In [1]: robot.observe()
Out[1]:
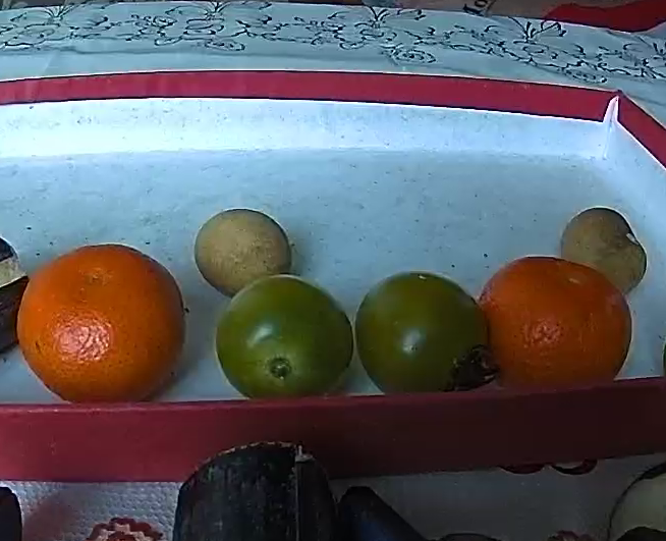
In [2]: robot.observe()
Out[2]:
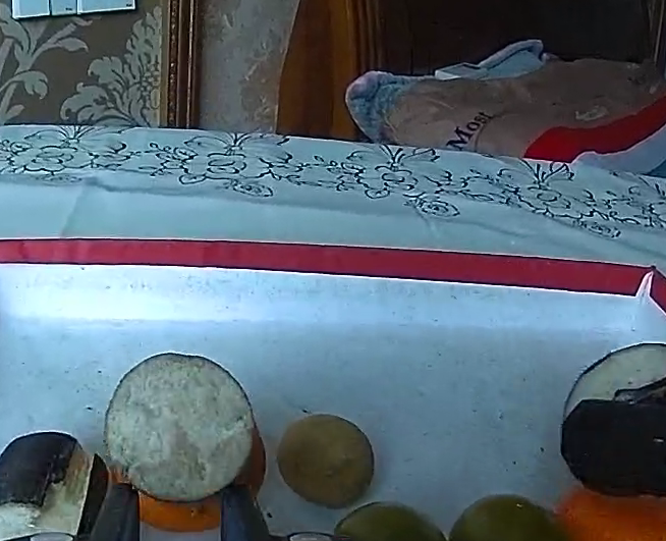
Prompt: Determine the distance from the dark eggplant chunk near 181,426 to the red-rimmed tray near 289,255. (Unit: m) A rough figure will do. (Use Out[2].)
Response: 0.17

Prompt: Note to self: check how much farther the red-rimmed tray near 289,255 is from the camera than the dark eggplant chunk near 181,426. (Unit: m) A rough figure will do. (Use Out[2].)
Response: 0.17

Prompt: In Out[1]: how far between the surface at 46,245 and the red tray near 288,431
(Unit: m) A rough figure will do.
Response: 0.14

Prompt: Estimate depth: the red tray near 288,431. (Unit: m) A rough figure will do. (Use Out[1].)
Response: 0.16

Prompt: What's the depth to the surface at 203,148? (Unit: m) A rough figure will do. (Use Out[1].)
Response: 0.32

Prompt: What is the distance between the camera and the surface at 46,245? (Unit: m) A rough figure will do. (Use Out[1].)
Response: 0.26

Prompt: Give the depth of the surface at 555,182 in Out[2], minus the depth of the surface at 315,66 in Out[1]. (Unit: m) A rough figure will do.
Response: 0.17

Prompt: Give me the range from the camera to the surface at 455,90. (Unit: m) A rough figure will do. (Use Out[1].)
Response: 0.33

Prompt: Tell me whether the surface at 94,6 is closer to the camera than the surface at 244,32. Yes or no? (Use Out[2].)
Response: yes

